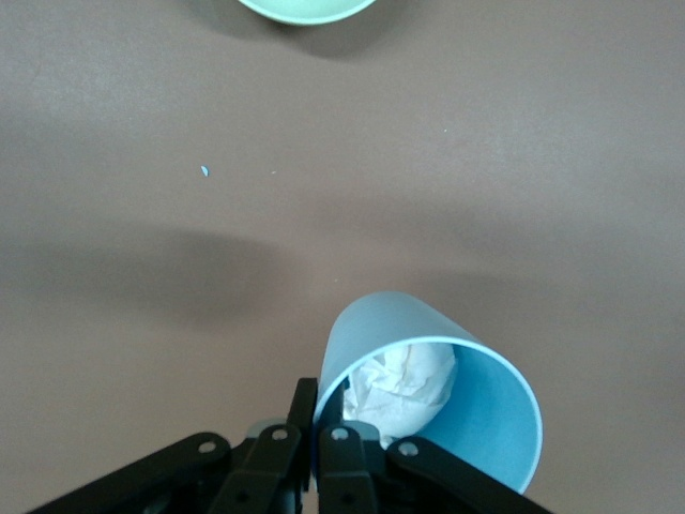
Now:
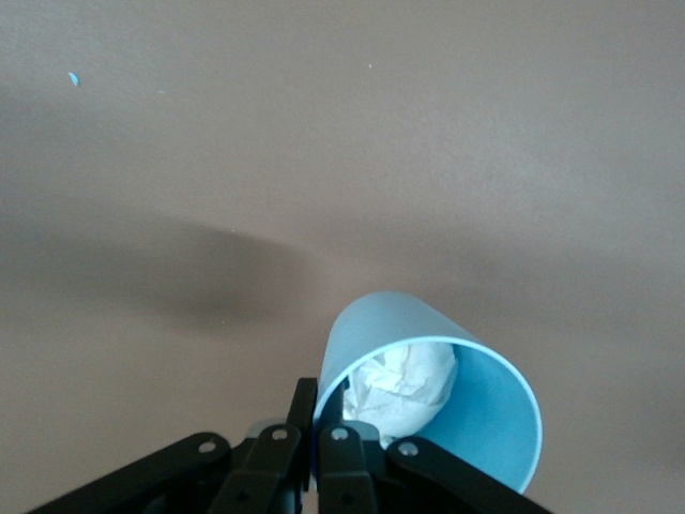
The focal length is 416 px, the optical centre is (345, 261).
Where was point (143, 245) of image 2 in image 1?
[263, 299]
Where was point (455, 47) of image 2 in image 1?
[517, 106]
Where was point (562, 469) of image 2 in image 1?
[631, 461]
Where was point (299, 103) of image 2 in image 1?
[387, 168]
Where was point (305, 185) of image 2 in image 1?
[395, 236]
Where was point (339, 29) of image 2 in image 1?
[418, 103]
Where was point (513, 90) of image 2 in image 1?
[568, 136]
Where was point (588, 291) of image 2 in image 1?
[645, 301]
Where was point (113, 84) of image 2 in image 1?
[236, 170]
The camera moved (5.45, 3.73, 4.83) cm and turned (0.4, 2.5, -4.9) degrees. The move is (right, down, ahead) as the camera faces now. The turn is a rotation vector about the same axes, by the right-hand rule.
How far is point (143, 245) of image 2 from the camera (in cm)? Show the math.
In image 1: (263, 299)
Lens distortion: small
With the camera's turn undone = (263, 299) rotated by (-0.4, -2.5, 4.9) degrees = (241, 294)
Shift in x = 241 - 143 = 98 px
Pixels from centre = 241 - 345 = -104 px
Depth = (focal length × move right - pixels from centre × move ahead) / shift = (416 × 5.45 - (-104) × 4.83) / 98 = (2267.2 - (-502.32)) / 98 = 2769.52 / 98 = 28.3 cm
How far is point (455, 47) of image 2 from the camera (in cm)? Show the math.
In image 1: (517, 106)
Lens distortion: small
With the camera's turn undone = (517, 106) rotated by (-0.4, -2.5, 4.9) degrees = (508, 126)
Shift in y = 126 - 47 = 79 px
Pixels from centre = 126 - 261 = -135 px
Depth = (focal length × move down - pixels from centre × move ahead) / shift = (416 × 3.73 - (-135) × 4.83) / 79 = (1551.68 - (-652.05)) / 79 = 2203.73 / 79 = 27.9 cm
